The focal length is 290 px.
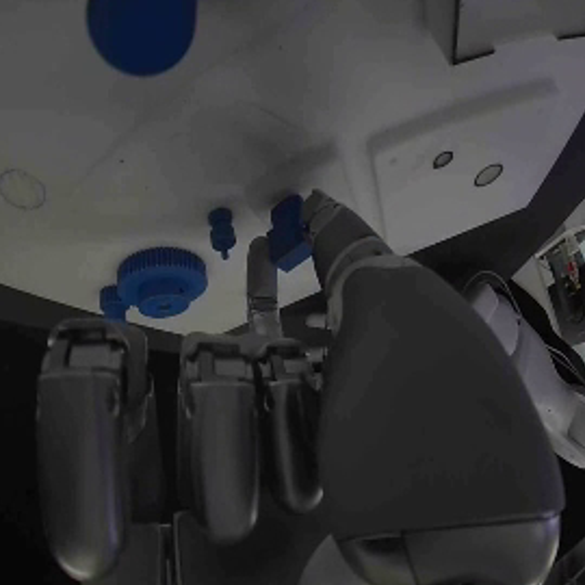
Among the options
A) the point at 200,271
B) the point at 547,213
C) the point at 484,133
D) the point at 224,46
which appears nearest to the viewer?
the point at 224,46

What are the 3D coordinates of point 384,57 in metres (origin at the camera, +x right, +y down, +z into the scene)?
(0.034, -0.075, 0.096)

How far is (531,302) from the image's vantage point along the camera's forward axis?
1.10 meters

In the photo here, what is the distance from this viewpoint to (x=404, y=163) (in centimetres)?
14.2

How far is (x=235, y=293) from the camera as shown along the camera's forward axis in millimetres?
255

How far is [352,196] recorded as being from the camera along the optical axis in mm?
165

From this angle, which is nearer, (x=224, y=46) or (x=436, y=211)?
(x=224, y=46)

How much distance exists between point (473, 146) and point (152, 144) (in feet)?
0.54

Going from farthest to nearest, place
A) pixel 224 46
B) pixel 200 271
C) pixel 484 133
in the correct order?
pixel 200 271 > pixel 484 133 > pixel 224 46

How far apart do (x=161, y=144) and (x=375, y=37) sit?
0.296 ft

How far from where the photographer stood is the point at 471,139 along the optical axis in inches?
5.22

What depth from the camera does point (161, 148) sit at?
111mm

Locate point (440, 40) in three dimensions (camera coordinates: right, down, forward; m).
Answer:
(0.049, -0.070, 0.077)

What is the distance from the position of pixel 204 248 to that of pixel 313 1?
0.14 m

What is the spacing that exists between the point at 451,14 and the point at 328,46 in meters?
0.04

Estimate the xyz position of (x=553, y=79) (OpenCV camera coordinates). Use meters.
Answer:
(0.137, -0.095, 0.100)

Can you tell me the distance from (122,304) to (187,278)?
5.4cm

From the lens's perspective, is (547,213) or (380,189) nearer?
(380,189)

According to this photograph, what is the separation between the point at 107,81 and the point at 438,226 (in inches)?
9.28

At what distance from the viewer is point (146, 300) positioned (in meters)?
0.18

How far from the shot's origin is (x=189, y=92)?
0.308ft

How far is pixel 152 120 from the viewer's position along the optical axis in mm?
98
